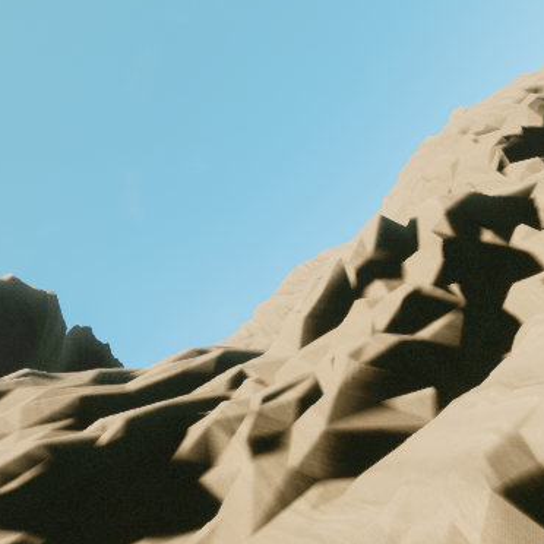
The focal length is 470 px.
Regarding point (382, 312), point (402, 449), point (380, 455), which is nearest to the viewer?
point (402, 449)

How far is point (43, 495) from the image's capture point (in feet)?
33.5

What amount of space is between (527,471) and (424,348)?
16.3 feet

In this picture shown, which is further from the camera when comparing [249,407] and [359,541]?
[249,407]

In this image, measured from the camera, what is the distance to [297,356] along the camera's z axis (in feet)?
41.2

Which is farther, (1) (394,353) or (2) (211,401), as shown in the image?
(2) (211,401)

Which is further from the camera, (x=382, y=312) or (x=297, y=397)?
(x=382, y=312)

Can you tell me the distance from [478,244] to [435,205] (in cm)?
153

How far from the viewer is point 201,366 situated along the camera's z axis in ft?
47.2

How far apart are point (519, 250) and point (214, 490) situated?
9.13 m

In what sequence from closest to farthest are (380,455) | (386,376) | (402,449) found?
(402,449) → (380,455) → (386,376)

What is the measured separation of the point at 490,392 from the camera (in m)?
8.19

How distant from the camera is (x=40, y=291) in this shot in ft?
162

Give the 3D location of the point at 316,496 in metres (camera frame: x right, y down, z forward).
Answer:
(0.76, 3.86, 9.10)

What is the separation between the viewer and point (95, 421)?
1114cm

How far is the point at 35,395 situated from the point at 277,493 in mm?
7471

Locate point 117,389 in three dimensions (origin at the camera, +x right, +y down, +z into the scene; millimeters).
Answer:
(-4331, 3177, 13540)

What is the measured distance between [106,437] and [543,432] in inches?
331

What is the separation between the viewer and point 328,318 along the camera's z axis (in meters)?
13.3

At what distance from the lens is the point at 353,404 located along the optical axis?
10097mm

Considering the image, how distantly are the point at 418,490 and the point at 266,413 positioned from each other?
3874 mm

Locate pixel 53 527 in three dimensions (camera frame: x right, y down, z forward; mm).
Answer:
(-4255, 4826, 9760)

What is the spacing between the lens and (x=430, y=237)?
42.1 ft
